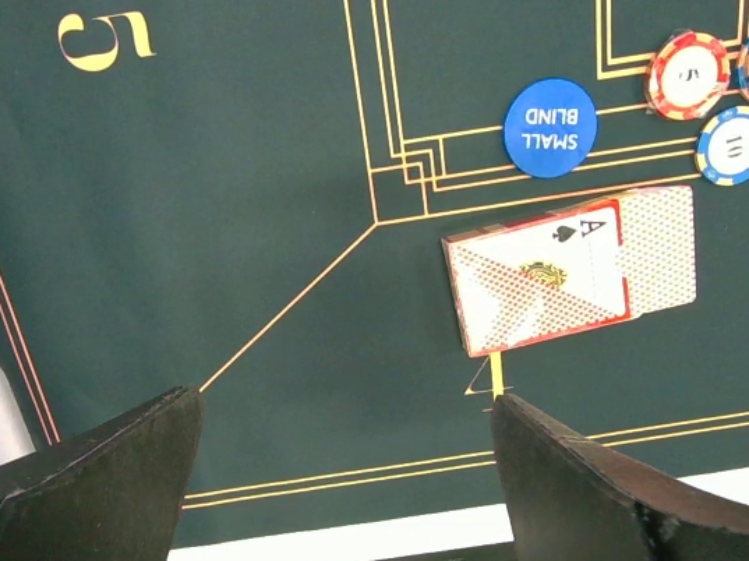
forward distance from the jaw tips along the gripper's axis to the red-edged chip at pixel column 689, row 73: 19.7cm
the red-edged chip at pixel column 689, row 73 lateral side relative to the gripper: right
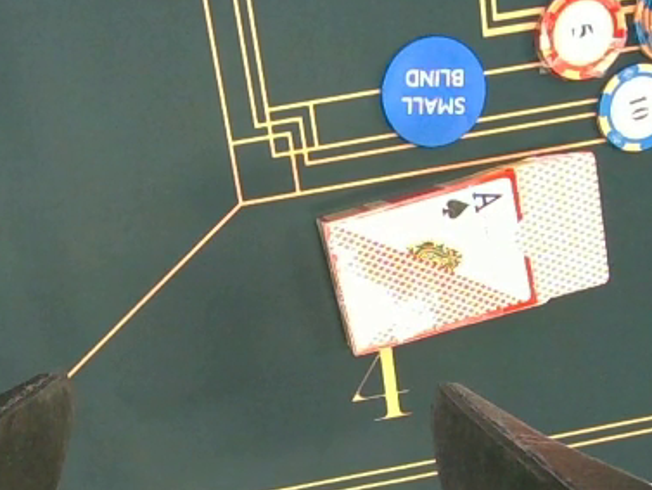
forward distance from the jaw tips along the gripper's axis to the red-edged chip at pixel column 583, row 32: 21.4cm
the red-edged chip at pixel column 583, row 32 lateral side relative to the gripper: right
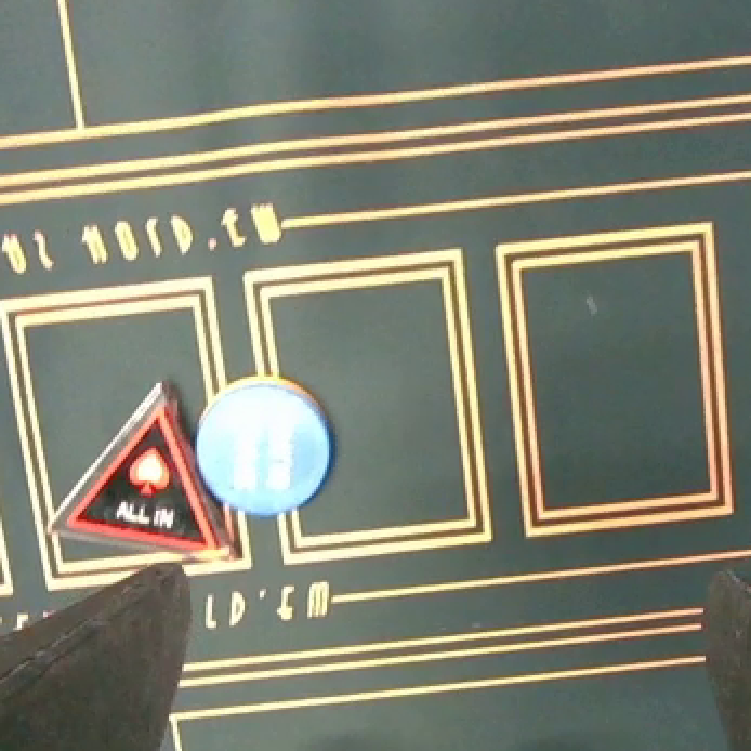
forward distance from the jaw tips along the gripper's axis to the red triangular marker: 11.5cm
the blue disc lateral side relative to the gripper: left
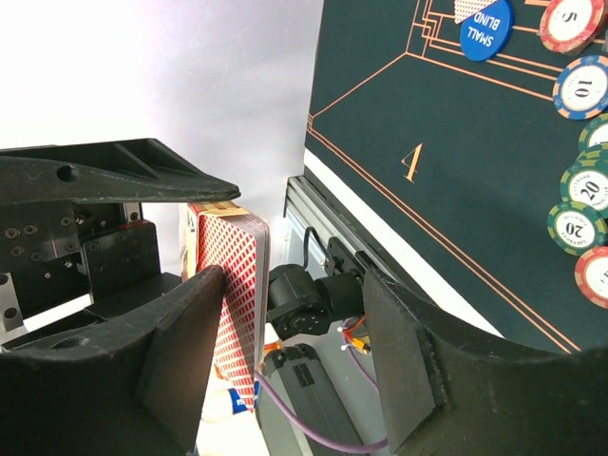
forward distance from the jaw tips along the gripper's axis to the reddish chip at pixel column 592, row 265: 5.3cm
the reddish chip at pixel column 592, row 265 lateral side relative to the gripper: right
